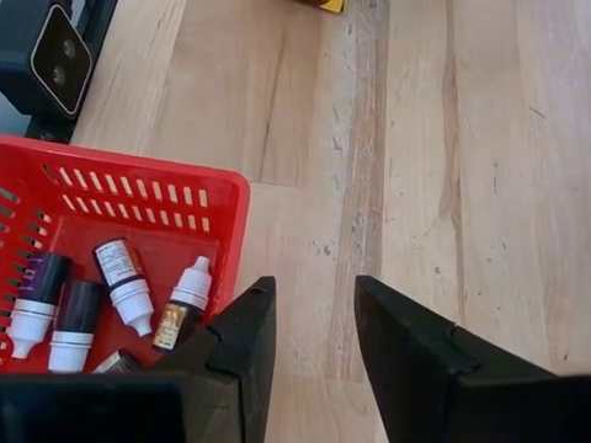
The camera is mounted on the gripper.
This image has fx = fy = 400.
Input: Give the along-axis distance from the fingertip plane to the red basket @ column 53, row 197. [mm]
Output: Around 90 mm forward.
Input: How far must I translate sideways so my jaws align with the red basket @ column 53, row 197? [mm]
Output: Roughly 120 mm left.
